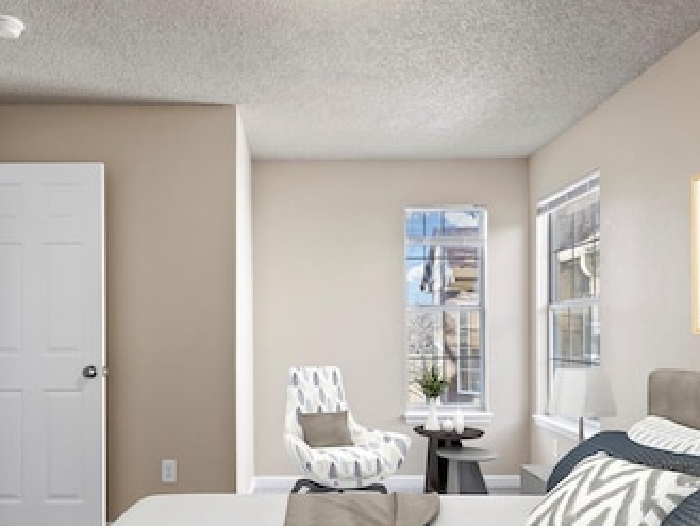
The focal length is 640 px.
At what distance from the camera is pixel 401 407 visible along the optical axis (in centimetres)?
518

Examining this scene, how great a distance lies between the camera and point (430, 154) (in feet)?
17.2

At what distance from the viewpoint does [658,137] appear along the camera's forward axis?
136 inches

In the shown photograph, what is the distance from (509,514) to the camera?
2375 millimetres

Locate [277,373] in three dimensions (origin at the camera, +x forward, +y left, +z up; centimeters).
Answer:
(517, 60, -92)

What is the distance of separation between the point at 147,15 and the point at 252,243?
2.50 metres

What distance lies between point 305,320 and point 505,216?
1.86m

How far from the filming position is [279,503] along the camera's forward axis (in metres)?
2.50

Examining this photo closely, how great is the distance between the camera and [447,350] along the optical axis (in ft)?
17.6

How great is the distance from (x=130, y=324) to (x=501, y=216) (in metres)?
3.11

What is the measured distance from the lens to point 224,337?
392 cm

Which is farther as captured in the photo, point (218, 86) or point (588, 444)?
point (218, 86)

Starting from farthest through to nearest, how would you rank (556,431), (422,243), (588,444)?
(422,243), (556,431), (588,444)

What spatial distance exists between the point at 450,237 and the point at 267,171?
1.61 metres

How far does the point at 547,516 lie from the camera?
198cm

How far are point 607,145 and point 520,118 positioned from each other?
0.60m

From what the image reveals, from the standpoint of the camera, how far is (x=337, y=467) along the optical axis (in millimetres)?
3905

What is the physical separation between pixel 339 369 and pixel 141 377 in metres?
1.66

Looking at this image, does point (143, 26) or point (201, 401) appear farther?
point (201, 401)

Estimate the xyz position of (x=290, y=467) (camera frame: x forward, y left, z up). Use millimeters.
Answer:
(5044, 492, -1668)

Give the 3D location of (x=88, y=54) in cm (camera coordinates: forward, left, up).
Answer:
(324, 132, 103)

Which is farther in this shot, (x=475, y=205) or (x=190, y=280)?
(x=475, y=205)

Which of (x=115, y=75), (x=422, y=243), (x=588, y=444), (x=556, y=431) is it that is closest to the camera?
(x=588, y=444)
